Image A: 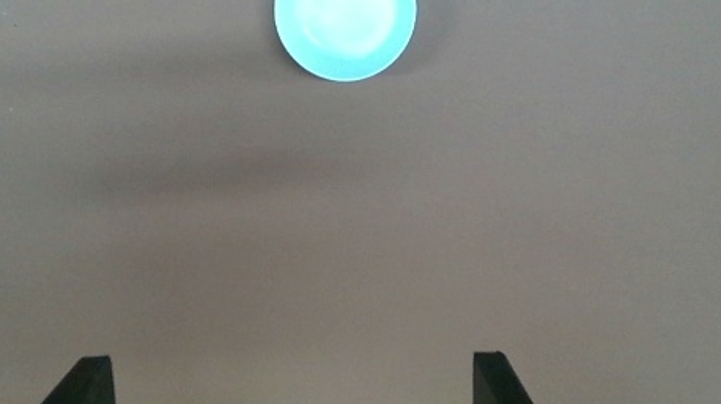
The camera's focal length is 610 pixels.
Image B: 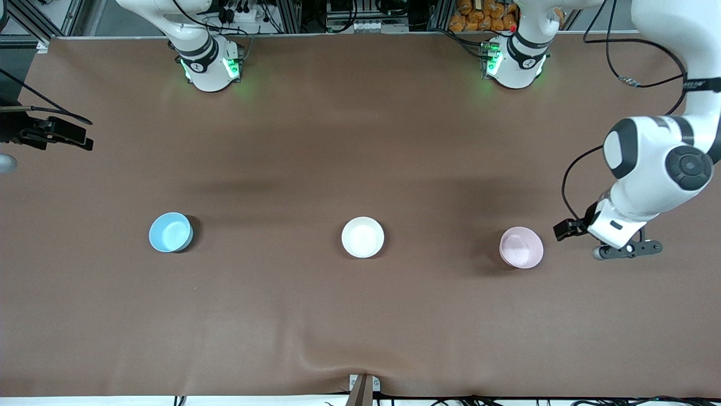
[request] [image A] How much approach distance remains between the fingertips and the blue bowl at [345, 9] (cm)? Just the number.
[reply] 40.6
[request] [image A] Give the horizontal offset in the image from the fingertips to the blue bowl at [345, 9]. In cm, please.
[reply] right by 2.5
